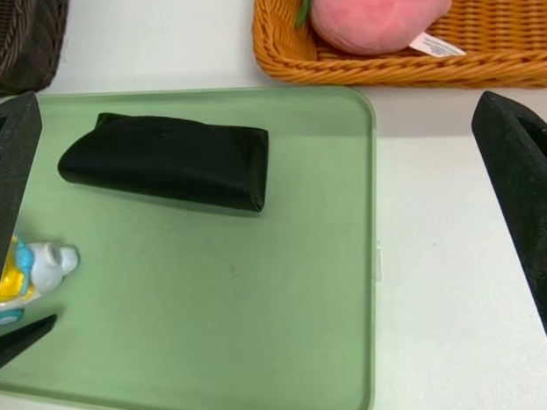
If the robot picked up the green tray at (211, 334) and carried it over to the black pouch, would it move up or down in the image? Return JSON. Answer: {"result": "up"}
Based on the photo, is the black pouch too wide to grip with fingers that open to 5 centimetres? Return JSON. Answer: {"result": true}
